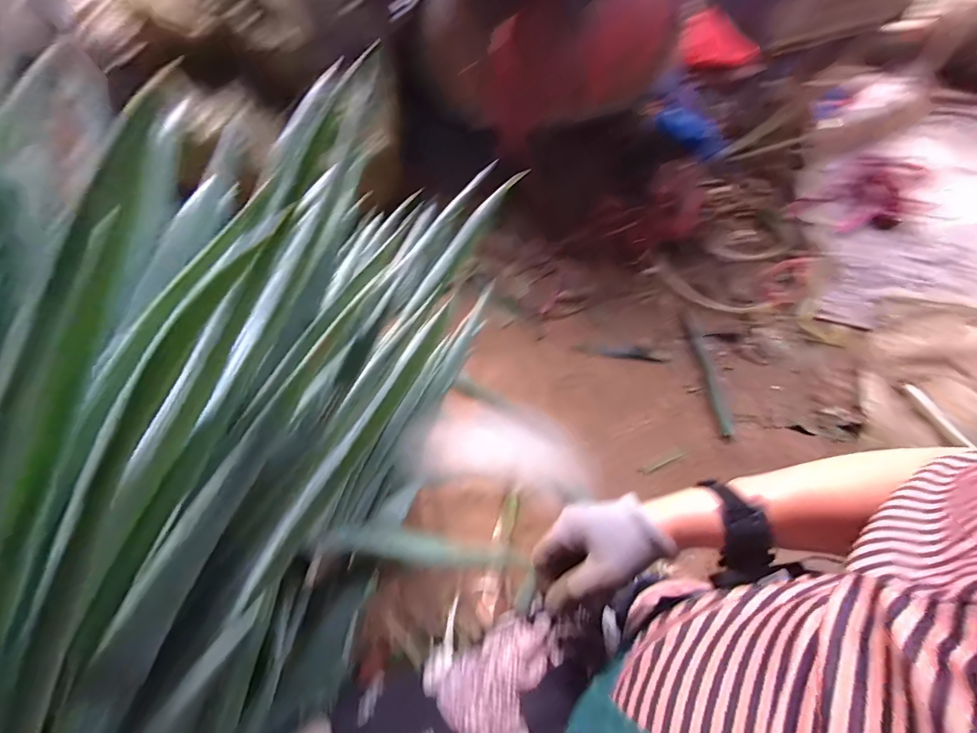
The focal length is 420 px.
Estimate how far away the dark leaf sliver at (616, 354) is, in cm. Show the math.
Edge pixels: (575, 349), (668, 358)
Actual span ~ 20.7 cm
Span in the image = sqrt((668 - 575)**2 + (358 - 349)**2) = 93 px
Distance from the camera = focal length * actual span / span in the image = 420 * 20.7 / 93 = 93.5 cm
